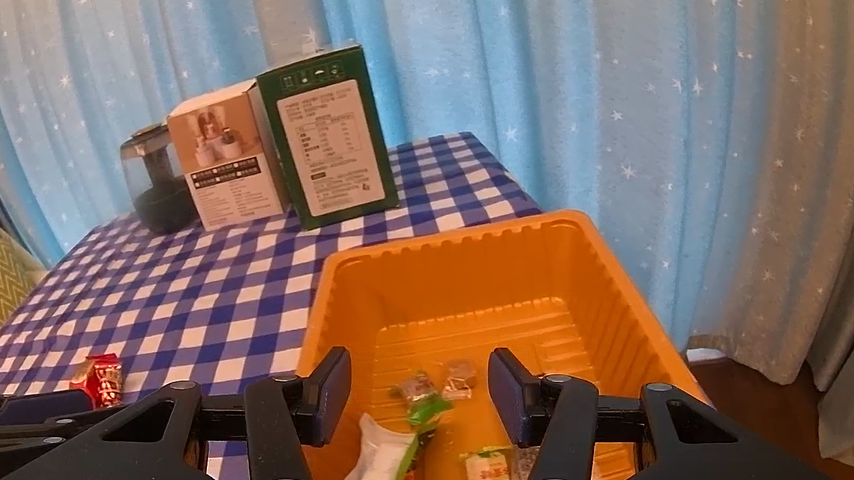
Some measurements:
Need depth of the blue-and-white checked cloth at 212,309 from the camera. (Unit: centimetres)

45.0 centimetres

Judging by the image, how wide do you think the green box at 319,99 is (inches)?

4.8 inches

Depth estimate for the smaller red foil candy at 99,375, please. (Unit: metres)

0.348 metres

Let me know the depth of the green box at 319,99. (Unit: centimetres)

49.3 centimetres

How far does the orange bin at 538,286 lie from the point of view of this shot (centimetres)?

36.7 centimetres

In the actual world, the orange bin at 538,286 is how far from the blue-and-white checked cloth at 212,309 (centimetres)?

32.6 centimetres

